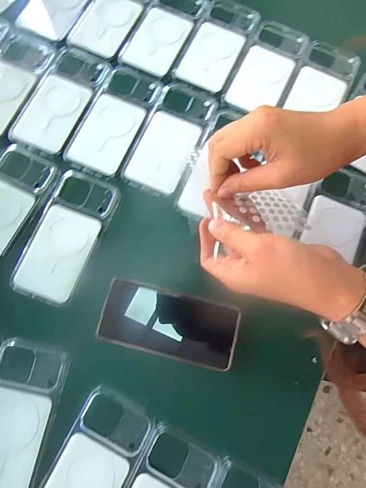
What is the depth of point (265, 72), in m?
0.43
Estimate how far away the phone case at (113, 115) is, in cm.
40.8
